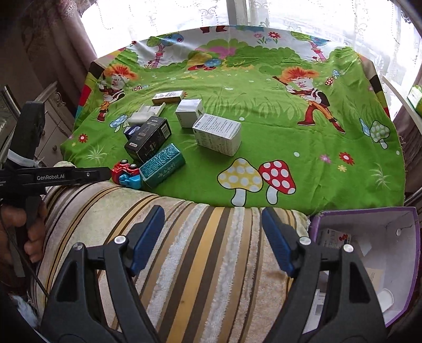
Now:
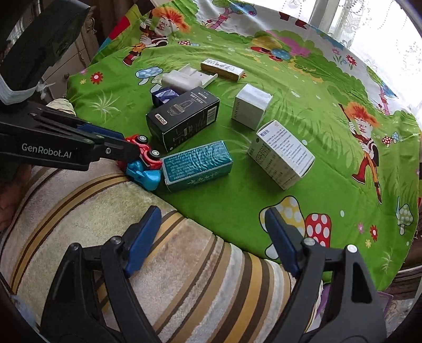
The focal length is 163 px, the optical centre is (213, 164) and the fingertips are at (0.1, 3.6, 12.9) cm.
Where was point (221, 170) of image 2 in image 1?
[176, 160]
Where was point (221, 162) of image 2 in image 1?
[173, 155]
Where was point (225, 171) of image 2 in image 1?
[179, 159]
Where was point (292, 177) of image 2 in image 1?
[226, 142]
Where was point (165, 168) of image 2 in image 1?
[141, 172]
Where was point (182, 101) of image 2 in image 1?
[142, 129]
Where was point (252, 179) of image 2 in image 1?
[205, 158]
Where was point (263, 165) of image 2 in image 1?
[209, 146]
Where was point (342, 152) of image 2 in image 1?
[282, 111]
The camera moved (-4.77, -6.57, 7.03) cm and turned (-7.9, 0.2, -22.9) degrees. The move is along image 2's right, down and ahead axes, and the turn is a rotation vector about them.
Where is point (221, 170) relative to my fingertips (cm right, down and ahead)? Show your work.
Same point in image 1: (176, 160)
Lens distortion: small
Without the rotation = (176, 160) rotated by (7.9, -0.2, 22.9) degrees = (184, 123)
Parallax in y = 123 - 170 = -47 px
Pixels from centre = 123 - 164 = -41 px
Depth = (focal length * move down - pixels from centre * move ahead) / parallax = (163 * (-6.57) - (-41) * 7.03) / (-47) = (-1070.91 - (-288.23)) / (-47) = -782.68 / (-47) = 16.7 cm
Right of the camera = (x - centre x) * depth / focal length = (221 - 213) * 16.7 / 163 = 0.8 cm
Down from the camera = (y - centre y) * depth / focal length = (170 - 164) * 16.7 / 163 = 0.6 cm
Offset = (right, down, depth) - fingertips = (0.8, 0.6, 16.7) - (0.1, 3.6, 12.9) = (0.7, -3.0, 3.8) cm
Between the fingers? no
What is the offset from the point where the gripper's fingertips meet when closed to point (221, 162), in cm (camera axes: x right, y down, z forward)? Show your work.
Same point in image 1: (173, 155)
Lens distortion: small
Without the rotation = (173, 155) rotated by (7.9, -0.2, 22.9) degrees = (183, 117)
Parallax in y = 117 - 162 = -45 px
Pixels from centre = 117 - 164 = -47 px
Depth = (focal length * move down - pixels from centre * move ahead) / parallax = (163 * (-6.57) - (-47) * 7.03) / (-45) = (-1070.91 - (-330.41)) / (-45) = -740.5 / (-45) = 16.5 cm
Right of the camera = (x - centre x) * depth / focal length = (221 - 213) * 16.5 / 163 = 0.8 cm
Down from the camera = (y - centre y) * depth / focal length = (162 - 164) * 16.5 / 163 = -0.2 cm
Offset = (right, down, depth) - fingertips = (0.8, -0.2, 16.5) - (0.1, 3.6, 12.9) = (0.7, -3.8, 3.6) cm
Between the fingers? no
